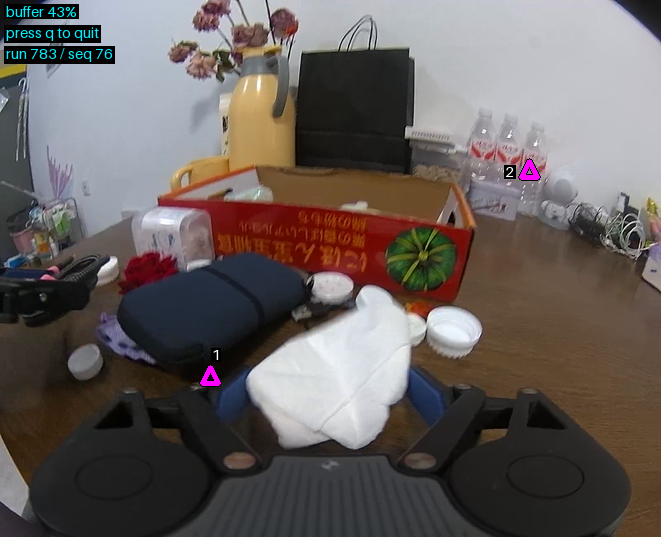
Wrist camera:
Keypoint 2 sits 52cm from the camera.
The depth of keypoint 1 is 18cm.
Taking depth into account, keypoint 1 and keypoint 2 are 69cm apart.
